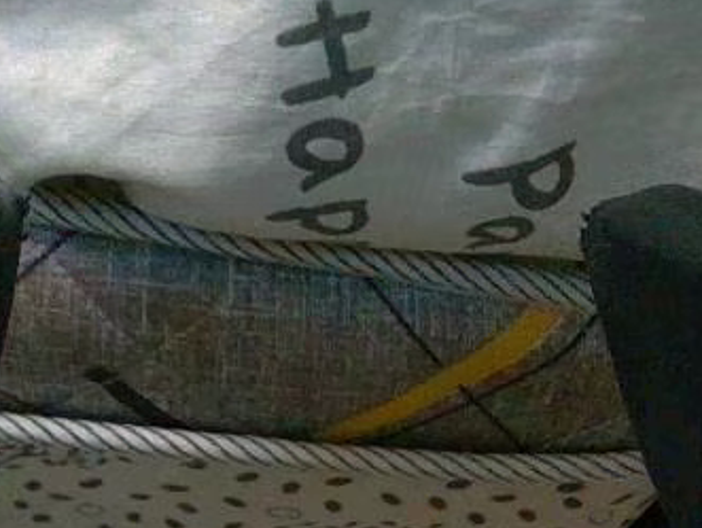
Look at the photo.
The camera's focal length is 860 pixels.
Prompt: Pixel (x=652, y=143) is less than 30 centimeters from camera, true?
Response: yes

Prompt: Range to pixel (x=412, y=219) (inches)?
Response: Looks like 7.2 inches.

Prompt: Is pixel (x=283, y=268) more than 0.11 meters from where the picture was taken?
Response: yes

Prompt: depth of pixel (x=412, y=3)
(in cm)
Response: Somewhere near 15.3 centimeters.

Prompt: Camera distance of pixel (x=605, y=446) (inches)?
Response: 10.4 inches, roughly.

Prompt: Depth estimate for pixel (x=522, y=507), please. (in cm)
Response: The camera is 28.3 centimeters from pixel (x=522, y=507).

